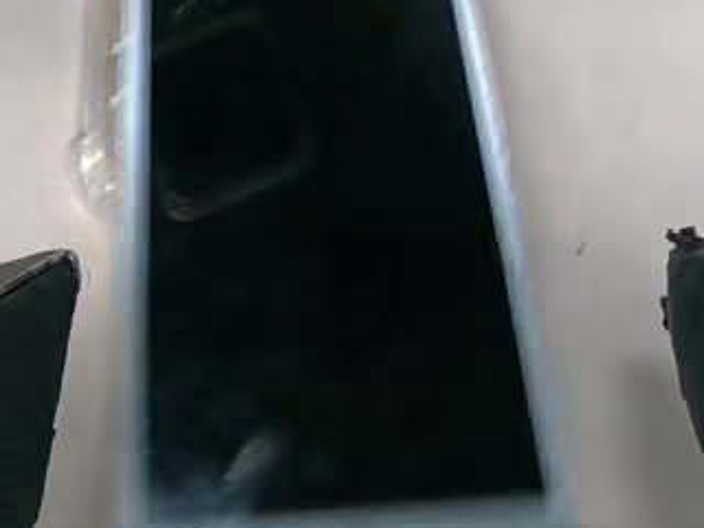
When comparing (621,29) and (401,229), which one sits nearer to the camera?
(401,229)

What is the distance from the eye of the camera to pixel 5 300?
7.7 centimetres

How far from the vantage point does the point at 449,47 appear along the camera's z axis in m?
0.130

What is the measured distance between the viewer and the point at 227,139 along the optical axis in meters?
0.120

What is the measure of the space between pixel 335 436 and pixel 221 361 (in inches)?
0.65

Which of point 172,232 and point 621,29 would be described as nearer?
point 172,232

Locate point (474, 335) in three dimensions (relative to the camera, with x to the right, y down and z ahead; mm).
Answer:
(15, 9, 113)

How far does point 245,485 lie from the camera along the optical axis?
0.335 feet

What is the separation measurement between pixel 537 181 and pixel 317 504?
0.219 feet

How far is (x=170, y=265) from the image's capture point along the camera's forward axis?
111 mm

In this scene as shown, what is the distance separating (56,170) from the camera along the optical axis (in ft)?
0.432

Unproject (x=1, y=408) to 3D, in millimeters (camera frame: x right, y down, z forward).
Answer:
(-31, 13, 75)

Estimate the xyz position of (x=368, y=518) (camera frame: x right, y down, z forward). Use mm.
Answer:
(2, 29, 103)

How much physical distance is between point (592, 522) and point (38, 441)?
7.4cm

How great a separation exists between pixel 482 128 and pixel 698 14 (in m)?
0.059

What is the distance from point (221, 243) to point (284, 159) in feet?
0.051

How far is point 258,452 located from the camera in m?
0.104

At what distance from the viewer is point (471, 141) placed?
0.125 metres

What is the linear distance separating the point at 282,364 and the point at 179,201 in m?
0.026

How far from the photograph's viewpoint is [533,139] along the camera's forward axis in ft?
0.476
